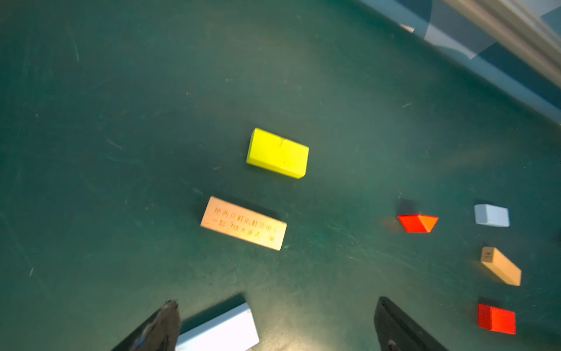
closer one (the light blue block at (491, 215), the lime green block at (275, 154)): the lime green block
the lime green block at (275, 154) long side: 0.06 metres
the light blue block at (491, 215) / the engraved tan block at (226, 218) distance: 0.40 metres
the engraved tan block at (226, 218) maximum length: 0.07 metres
